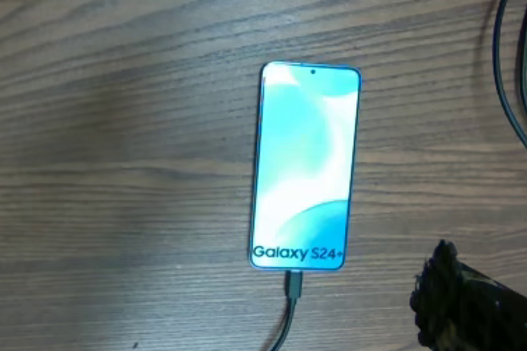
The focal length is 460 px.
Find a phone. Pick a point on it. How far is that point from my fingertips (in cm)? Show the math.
Where the fingertips would meet: pixel (207, 279), depth ~ 9.5 cm
Phone: pixel (309, 108), depth ~ 34.0 cm
Forward = object depth - fingertip depth = 34.0 - 9.5 = 24.5 cm
Right of the fingertips ~ 7.4 cm
Down from the fingertips ~ -4.1 cm
Total distance = sqrt(forward**2 + right**2 + down**2) = sqrt(24.5**2 + 7.4**2 + (-4.1)**2) = 25.9 cm
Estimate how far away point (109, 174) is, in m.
0.341
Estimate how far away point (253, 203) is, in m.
0.346
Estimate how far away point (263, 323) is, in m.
0.362
